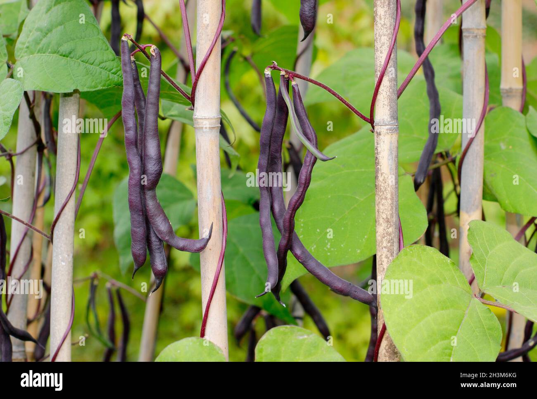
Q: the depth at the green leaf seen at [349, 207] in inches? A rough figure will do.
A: About 21 inches.
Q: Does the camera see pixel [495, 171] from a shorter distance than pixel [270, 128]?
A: No.
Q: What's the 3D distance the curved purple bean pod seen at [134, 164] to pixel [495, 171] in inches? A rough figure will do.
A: About 11 inches.
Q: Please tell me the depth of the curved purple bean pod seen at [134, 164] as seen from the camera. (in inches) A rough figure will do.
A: About 18 inches.
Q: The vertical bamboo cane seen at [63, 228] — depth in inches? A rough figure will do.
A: About 20 inches.
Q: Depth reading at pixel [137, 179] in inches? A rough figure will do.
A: About 18 inches.
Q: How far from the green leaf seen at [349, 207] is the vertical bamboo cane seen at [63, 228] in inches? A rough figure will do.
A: About 8 inches.
